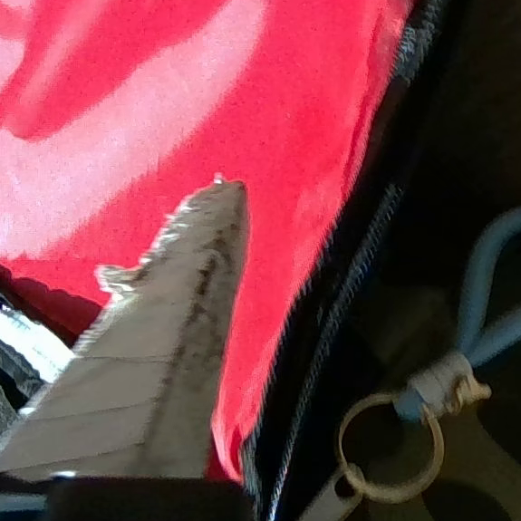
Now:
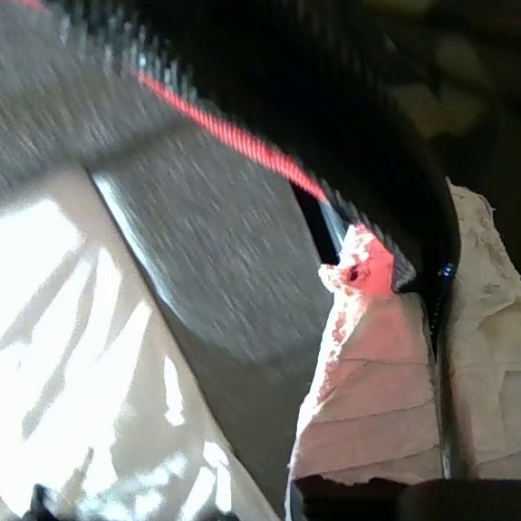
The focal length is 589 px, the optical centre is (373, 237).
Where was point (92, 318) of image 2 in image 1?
out of view
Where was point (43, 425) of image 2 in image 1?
out of view
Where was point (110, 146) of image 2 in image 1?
out of view
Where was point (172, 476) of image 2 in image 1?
out of view
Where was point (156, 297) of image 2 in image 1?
out of view
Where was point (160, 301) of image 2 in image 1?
out of view
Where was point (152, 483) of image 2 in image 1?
out of view
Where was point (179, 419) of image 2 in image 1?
out of view
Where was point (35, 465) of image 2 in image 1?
out of view
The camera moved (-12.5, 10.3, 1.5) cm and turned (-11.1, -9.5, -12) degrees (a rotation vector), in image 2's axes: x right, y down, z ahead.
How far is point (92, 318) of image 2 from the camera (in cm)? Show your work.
Same point in image 1: out of view, so can't triangulate
Depth by eye ≈ 68.1 cm
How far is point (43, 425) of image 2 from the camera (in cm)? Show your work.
Same point in image 1: out of view, so can't triangulate
Depth by eye ≈ 67.6 cm
